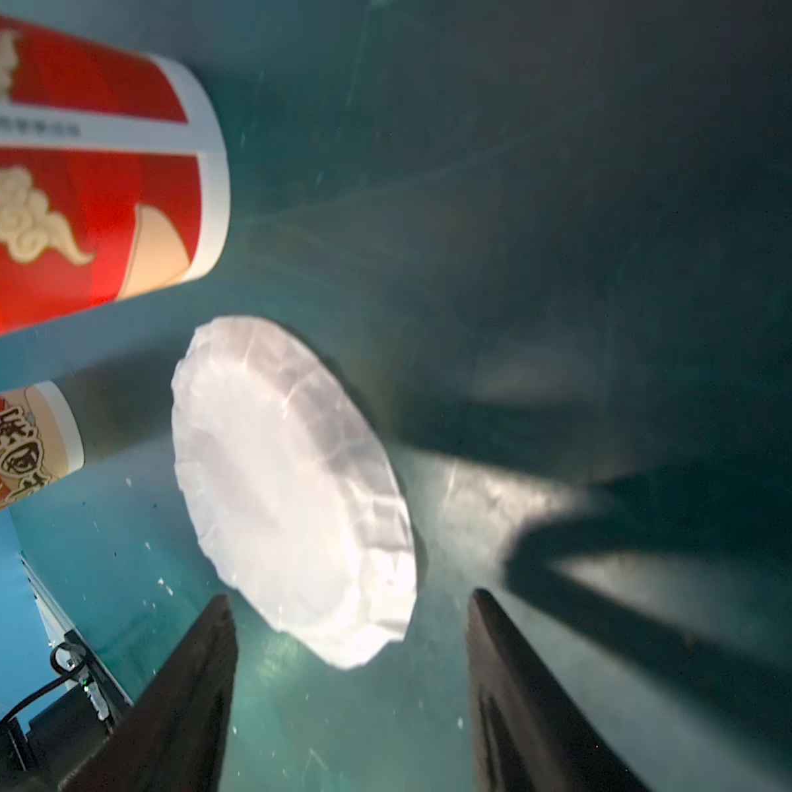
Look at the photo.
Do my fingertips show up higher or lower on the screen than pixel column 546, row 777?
Higher.

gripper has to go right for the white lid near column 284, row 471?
no

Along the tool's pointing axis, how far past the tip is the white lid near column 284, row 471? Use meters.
About 0.042 m.

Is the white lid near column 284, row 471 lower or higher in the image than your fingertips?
Higher.

